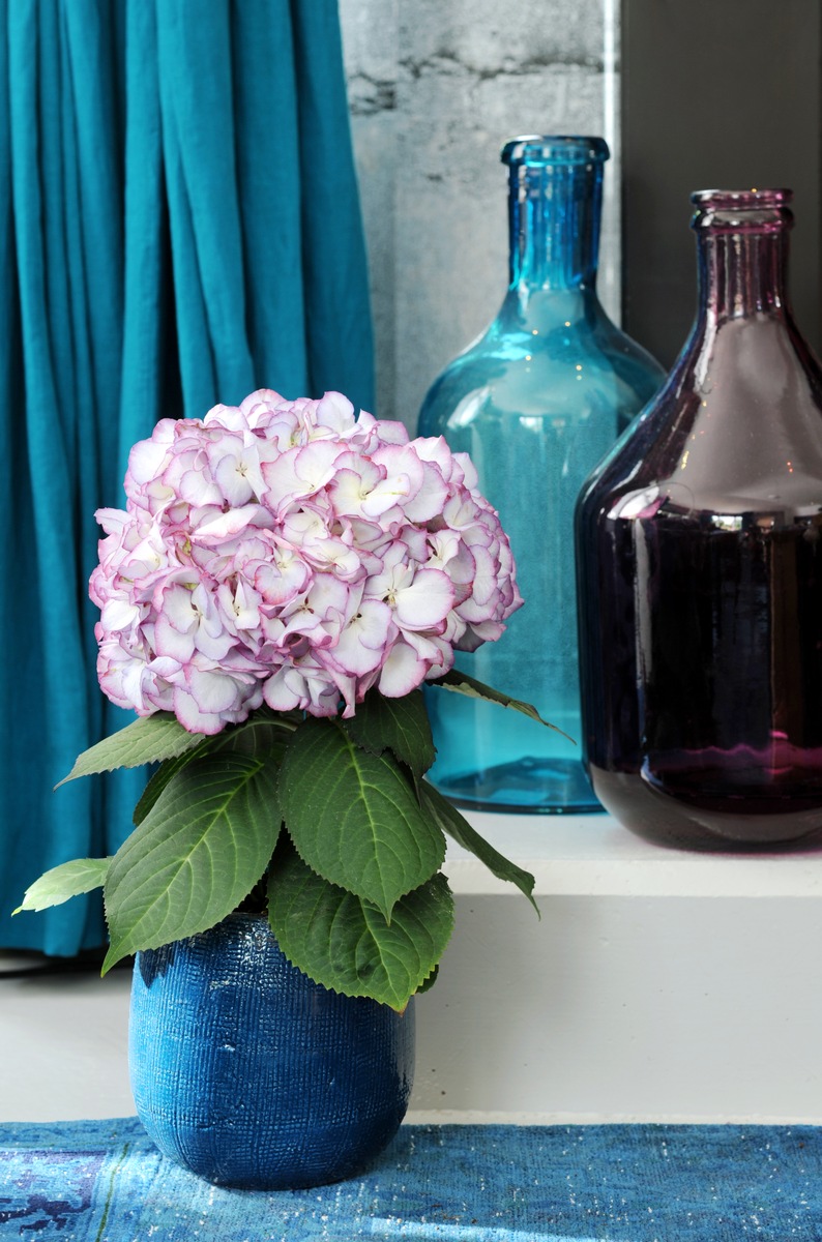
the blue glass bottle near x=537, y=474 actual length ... 41.8 cm
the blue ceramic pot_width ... 13.6 cm
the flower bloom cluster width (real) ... 18.3 cm
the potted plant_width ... 20.6 cm
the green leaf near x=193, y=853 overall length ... 11.8 cm
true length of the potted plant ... 34.9 cm
